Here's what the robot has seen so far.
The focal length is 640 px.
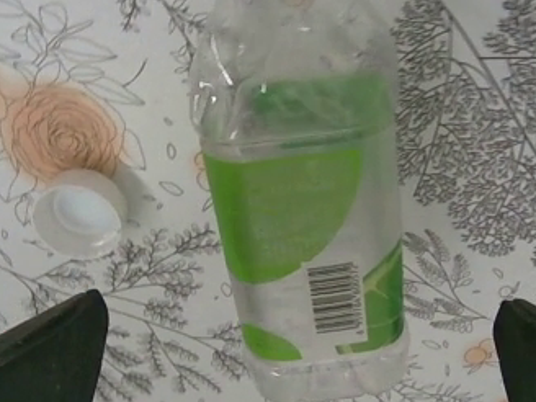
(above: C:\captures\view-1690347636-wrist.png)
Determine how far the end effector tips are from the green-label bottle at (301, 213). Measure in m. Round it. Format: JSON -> {"value_m": 0.03}
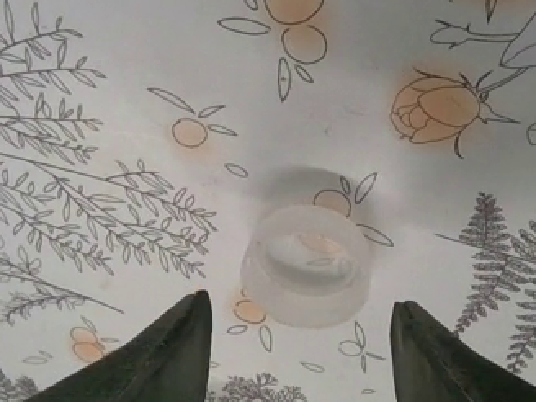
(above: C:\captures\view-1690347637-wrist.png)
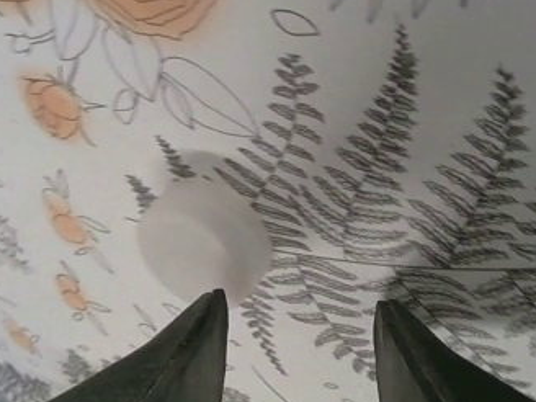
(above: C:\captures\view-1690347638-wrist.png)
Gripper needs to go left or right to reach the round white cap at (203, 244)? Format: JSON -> {"value": "left"}
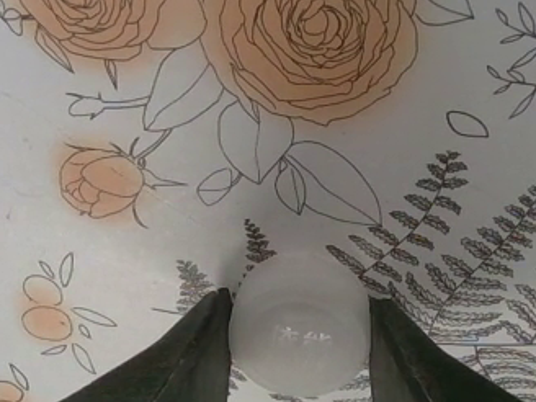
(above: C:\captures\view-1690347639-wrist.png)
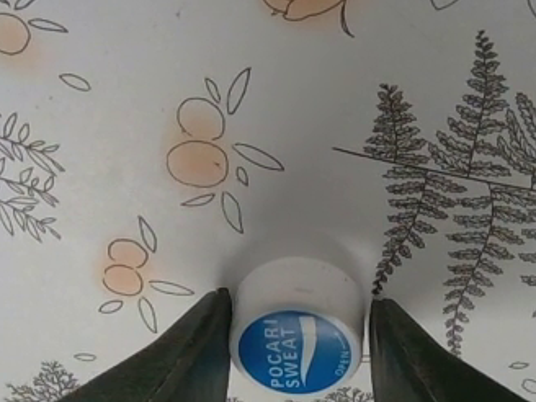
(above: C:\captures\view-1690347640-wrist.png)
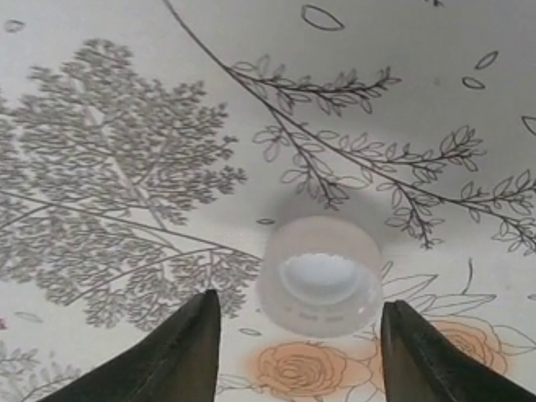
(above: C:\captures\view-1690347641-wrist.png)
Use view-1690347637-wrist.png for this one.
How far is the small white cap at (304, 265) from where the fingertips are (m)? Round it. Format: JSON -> {"value_m": 0.03}
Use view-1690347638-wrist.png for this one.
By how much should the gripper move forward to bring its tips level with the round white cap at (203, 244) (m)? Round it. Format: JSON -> {"value_m": 0.02}
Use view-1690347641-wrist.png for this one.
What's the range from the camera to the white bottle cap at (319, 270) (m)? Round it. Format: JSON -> {"value_m": 0.16}
